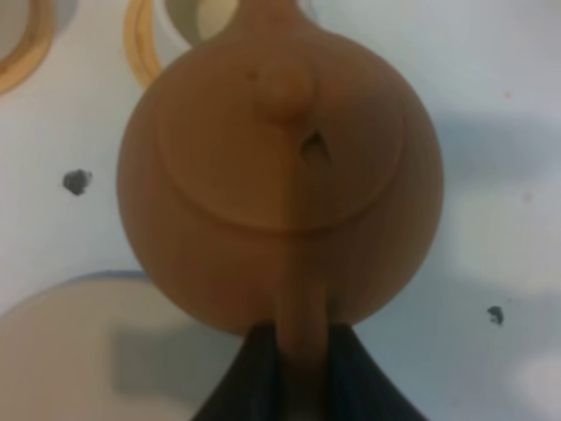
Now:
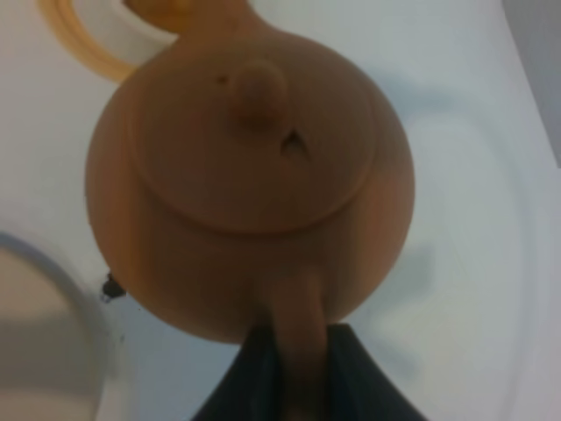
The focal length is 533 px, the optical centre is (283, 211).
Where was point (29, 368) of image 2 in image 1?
[201, 384]
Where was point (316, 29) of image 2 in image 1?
[383, 17]
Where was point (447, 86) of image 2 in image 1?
[542, 27]
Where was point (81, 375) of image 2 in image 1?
hidden
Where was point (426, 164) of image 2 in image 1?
[542, 111]
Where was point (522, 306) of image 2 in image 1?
out of view
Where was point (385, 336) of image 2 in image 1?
[548, 300]
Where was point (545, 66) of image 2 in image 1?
out of view
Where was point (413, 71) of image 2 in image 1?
[498, 24]
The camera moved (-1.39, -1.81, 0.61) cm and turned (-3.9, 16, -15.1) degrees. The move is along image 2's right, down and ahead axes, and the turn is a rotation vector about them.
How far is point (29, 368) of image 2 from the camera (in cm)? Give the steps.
Match in image 1: (201, 384)
Lens distortion: small
Corrected for the turn = (201, 384) rotated by (3.9, -16, 15.1) degrees = (-1, 310)
Shift in y = 310 - 368 = -58 px
Pixels from centre = 310 - 211 = 99 px
Depth = (focal length × move down - pixels from centre × move ahead) / shift = (533 × (-1.81) - 99 × 0.61) / (-58) = (-964.73 - 60.39) / (-58) = -1025.12 / (-58) = 17.7 cm
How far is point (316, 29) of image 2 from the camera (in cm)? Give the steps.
Match in image 1: (383, 17)
Lens distortion: small
Corrected for the turn = (383, 17) rotated by (3.9, -16, 15.1) degrees = (287, -6)
Shift in y = -6 - 29 = -35 px
Pixels from centre = -6 - 211 = -217 px
Depth = (focal length × move down - pixels from centre × move ahead) / shift = (533 × (-1.81) - (-217) × 0.61) / (-35) = (-964.73 - (-132.37)) / (-35) = -832.36 / (-35) = 23.8 cm
